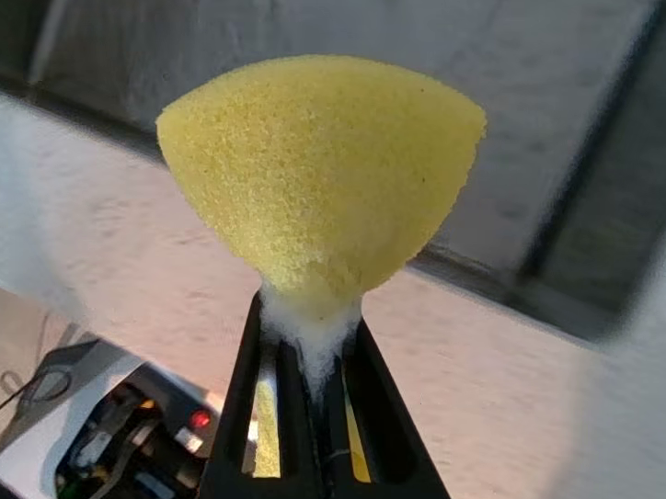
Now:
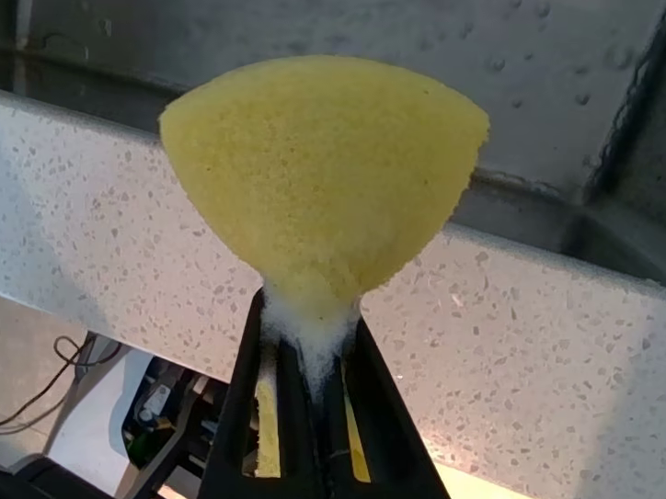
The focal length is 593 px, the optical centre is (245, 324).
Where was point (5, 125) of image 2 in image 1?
[26, 129]
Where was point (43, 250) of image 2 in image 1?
[39, 243]
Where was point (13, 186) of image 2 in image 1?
[22, 182]
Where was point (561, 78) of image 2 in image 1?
[500, 177]
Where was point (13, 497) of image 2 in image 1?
out of view
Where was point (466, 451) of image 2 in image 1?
hidden
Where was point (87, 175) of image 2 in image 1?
[93, 182]
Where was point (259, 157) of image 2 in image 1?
moved
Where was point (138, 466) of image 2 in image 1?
out of view
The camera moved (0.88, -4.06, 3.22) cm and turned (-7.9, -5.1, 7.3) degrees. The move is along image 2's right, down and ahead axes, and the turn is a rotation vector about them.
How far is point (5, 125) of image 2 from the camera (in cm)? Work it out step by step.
Same point in image 1: (26, 129)
Lens distortion: small
Without the rotation = (26, 129) rotated by (7.9, 5.1, -7.3) degrees = (46, 69)
Shift in y = 69 - 125 = -56 px
Pixels from centre = 69 - 324 = -255 px
Depth = (focal length * move down - pixels from centre * move ahead) / shift = (593 * (-4.06) - (-255) * 3.22) / (-56) = (-2407.58 - (-821.1)) / (-56) = -1586.48 / (-56) = 28.3 cm
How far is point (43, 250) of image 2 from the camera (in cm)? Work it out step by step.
Same point in image 1: (39, 243)
Lens distortion: small
Without the rotation = (39, 243) rotated by (7.9, 5.1, -7.3) degrees = (78, 185)
Shift in y = 185 - 250 = -65 px
Pixels from centre = 185 - 324 = -139 px
Depth = (focal length * move down - pixels from centre * move ahead) / shift = (593 * (-4.06) - (-139) * 3.22) / (-65) = (-2407.58 - (-447.58)) / (-65) = -1960 / (-65) = 30.2 cm
